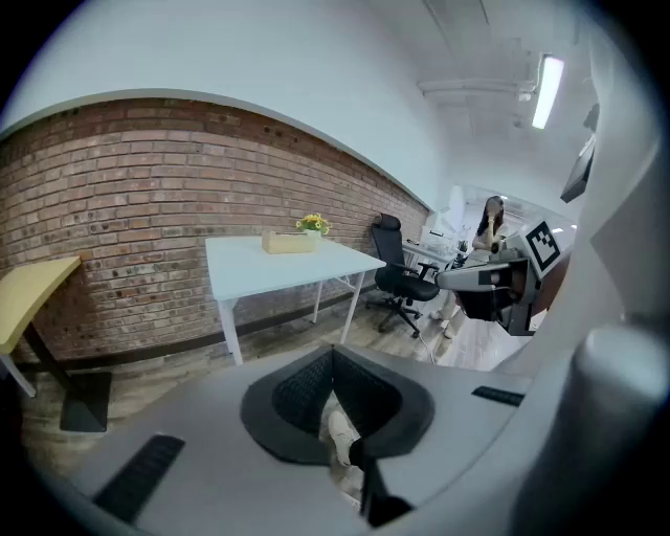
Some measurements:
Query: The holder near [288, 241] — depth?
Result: It's roughly 26.3in from the lens.
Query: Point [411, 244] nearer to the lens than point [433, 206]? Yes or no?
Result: Yes.
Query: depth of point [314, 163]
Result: About 37.5in.
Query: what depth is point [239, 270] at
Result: That's 17.9in.
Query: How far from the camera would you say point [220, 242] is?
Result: Approximately 26.5in.
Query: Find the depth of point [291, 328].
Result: Somewhere near 50.0in.
